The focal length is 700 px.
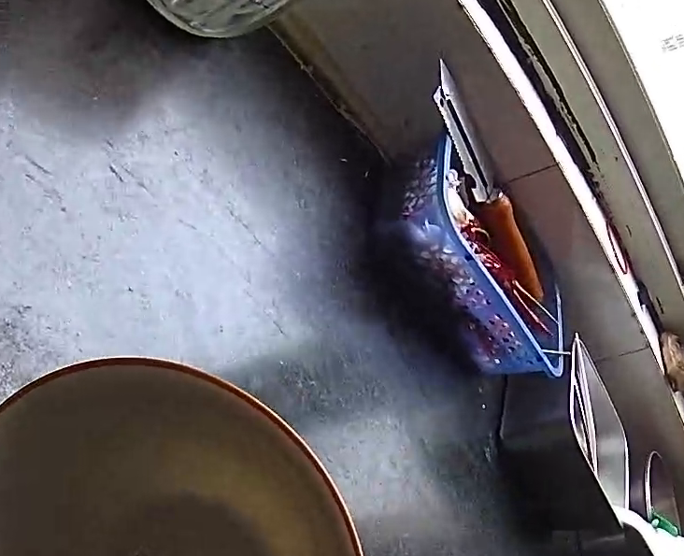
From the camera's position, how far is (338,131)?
0.425m

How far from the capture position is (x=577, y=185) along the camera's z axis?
46.9 cm

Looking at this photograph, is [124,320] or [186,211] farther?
[186,211]

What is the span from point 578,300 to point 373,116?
0.216m

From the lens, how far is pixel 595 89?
0.473m

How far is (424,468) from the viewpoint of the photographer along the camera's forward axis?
0.377 meters

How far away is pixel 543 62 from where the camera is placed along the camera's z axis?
1.484 feet

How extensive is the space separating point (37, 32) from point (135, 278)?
0.361ft

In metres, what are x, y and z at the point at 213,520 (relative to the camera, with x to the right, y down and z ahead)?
(-0.030, 0.055, 0.152)

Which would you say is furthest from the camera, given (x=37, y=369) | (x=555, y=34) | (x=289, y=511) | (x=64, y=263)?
(x=555, y=34)

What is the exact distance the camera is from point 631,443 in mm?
626

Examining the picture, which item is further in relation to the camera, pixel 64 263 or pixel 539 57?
pixel 539 57

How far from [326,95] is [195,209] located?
16.7 centimetres

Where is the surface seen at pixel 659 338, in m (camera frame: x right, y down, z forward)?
(0.284, 0.045, 0.583)

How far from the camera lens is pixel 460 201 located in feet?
1.329

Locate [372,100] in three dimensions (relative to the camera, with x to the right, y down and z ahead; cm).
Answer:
(1.9, -11.3, 43.3)

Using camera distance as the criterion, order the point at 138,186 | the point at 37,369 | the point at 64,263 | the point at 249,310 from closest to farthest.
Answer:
the point at 37,369
the point at 64,263
the point at 138,186
the point at 249,310

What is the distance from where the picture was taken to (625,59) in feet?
1.565

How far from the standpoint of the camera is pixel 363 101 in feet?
1.425

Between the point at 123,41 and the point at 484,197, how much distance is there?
0.800 ft

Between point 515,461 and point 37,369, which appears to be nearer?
point 37,369

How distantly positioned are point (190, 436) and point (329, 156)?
0.897 ft

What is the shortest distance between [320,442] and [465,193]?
0.641 feet
